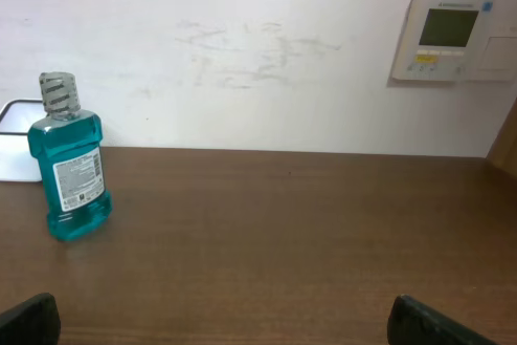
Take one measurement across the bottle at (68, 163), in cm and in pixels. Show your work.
Actual span: about 17.5 cm
Edge pixels: (56, 72), (78, 235)
Apparent span = sqrt((78 - 56)^2 + (235 - 72)^2) = 164 px
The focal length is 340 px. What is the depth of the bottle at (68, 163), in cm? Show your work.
Depth = focal length * actual span / apparent span = 340 * 17.5 / 164 = 36.3 cm
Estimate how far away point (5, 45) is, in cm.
53.6
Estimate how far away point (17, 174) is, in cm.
48.3
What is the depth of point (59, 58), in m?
0.55
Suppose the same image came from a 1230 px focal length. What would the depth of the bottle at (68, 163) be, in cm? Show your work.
Depth = focal length * actual span / apparent span = 1230 * 17.5 / 164 = 131.2 cm
